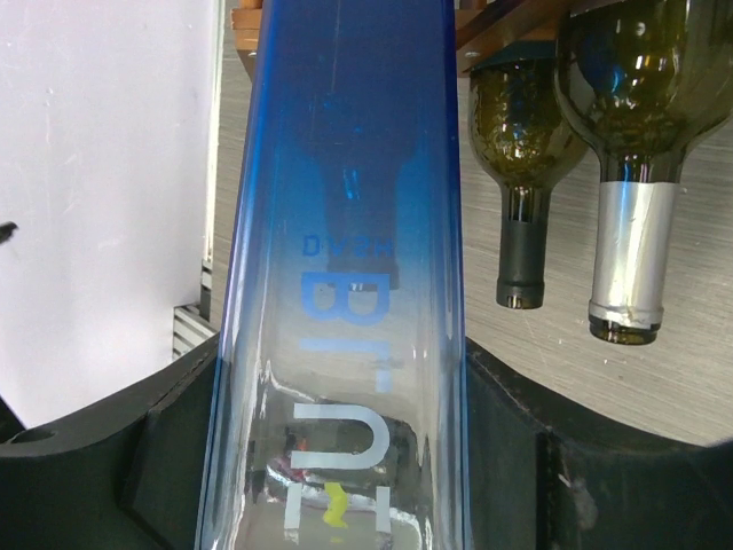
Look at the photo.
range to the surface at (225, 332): 11.6 cm
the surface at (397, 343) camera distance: 11.4 cm
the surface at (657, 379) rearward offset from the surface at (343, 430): 24.7 cm
